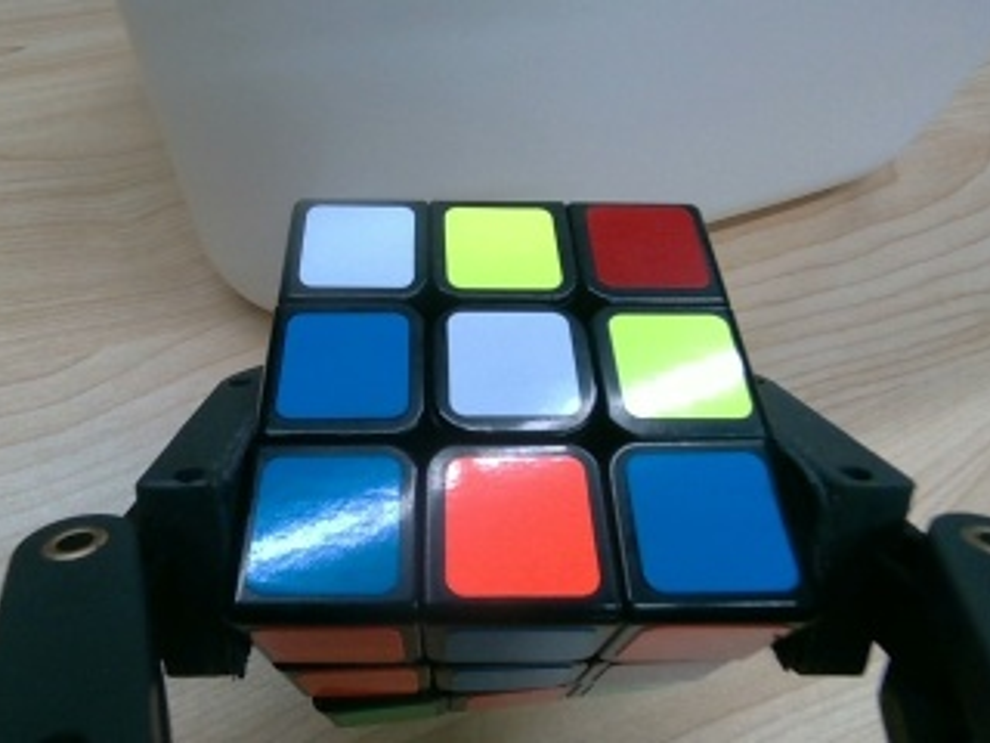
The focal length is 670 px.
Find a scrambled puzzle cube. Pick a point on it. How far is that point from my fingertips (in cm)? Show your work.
Where the fingertips would meet: at (478, 416), depth ≈ 11.4 cm
Scrambled puzzle cube: at (524, 540), depth ≈ 7.1 cm
Ahead = object depth - fingertip depth = 7.1 - 11.4 = -4.3 cm
Right of the fingertips ≈ 0.1 cm
Down from the fingertips ≈ 1.0 cm
Straight-line distance = √(ahead² + right² + down²) = √((-4.3)² + 0.1² + 1.0²) = 4.4 cm
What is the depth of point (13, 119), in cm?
23.4
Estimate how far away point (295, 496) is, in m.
0.074
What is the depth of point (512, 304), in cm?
8.9
